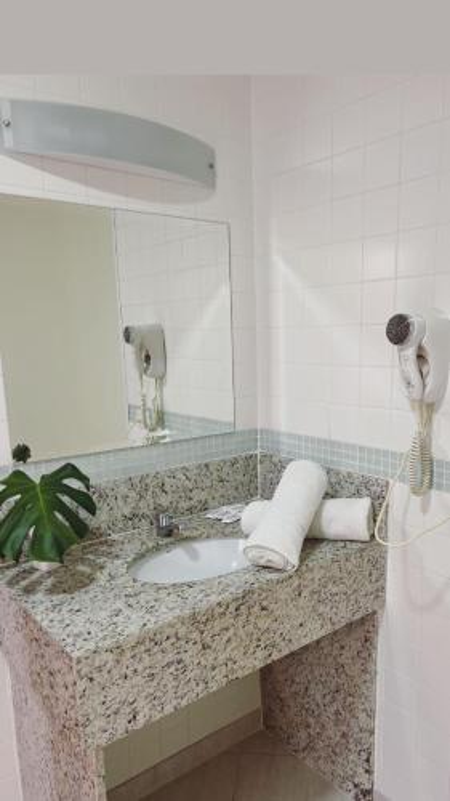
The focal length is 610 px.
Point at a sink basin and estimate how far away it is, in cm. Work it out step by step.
Pixel: (191, 561)
Endpoints: (130, 572), (242, 551)
Apparent span = sqrt((242 - 130)**2 + (572 - 551)**2) = 114 px
Physical span ~ 30.2 cm
Distance = focal length * physical span / apparent span = 610 * 30.2 / 114 = 161.6 cm
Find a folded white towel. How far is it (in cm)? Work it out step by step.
Pixel: (324, 519)
Endpoints: (241, 518), (372, 521)
Apparent span = sqrt((372 - 241)**2 + (521 - 518)**2) = 131 px
Physical span ~ 33.3 cm
Distance = focal length * physical span / apparent span = 610 * 33.3 / 131 = 155.1 cm
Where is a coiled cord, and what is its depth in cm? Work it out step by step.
Pixel: (421, 452)
Endpoints: (418, 495), (425, 404)
Apparent span = sqrt((425 - 418)**2 + (495 - 404)**2) = 91 px
Physical span ~ 21.5 cm
Distance = focal length * physical span / apparent span = 610 * 21.5 / 91 = 144.1 cm
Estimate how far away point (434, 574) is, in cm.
148.9
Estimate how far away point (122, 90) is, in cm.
152.0
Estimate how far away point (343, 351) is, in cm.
163.2
